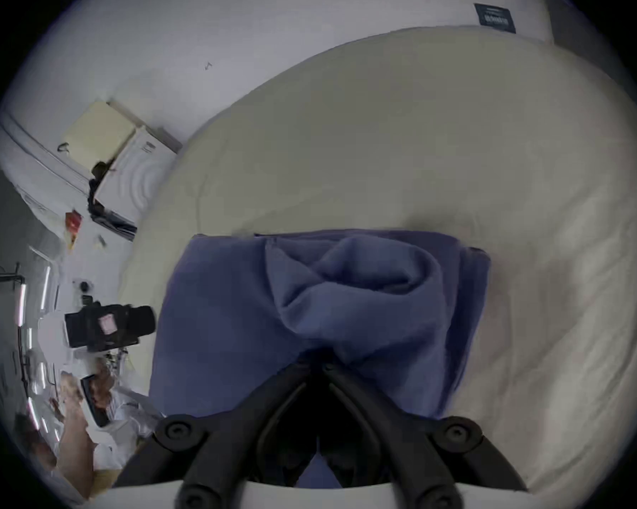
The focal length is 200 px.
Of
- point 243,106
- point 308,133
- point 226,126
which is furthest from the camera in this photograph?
point 243,106

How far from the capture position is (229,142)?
1.202 feet

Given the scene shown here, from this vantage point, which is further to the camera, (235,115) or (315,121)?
(235,115)

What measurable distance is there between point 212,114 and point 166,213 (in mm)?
884

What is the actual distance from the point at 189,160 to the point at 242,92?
0.542 metres

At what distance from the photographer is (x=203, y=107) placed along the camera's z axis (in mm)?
844

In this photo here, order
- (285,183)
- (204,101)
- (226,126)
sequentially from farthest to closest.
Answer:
(204,101) > (226,126) > (285,183)

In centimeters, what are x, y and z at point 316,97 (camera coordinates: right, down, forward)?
(-0.4, -25.3, 26.1)

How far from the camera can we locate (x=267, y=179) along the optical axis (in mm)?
213

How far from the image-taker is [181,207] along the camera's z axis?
0.359 m

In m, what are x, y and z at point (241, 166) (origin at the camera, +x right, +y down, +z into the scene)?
(-0.112, -0.130, 0.265)

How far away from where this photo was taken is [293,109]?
0.279m

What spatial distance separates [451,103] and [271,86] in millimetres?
594

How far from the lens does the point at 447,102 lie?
0.146 meters

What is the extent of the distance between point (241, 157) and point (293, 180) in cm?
15.5

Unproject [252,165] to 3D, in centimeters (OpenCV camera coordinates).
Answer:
(-8.8, -11.9, 24.7)

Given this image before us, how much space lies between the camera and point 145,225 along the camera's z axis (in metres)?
0.612

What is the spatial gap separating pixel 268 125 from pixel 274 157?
12.4cm

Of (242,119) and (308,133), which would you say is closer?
(308,133)

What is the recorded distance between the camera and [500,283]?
0.084m

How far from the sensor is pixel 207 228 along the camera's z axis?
0.245 metres

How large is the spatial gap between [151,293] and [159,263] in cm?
6.3

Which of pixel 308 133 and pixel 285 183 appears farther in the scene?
pixel 308 133
